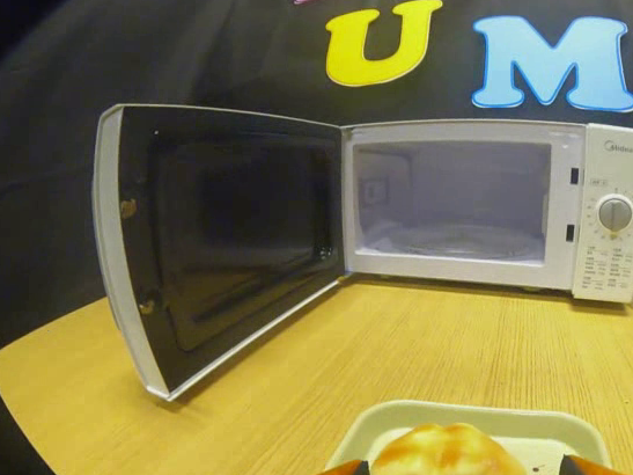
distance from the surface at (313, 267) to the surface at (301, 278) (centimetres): 3
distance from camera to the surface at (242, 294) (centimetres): 37
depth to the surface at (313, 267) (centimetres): 48
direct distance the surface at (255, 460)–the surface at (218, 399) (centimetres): 9
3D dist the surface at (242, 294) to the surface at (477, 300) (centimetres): 27
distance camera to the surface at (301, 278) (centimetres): 45
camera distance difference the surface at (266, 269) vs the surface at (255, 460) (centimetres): 20
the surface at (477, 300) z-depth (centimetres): 42
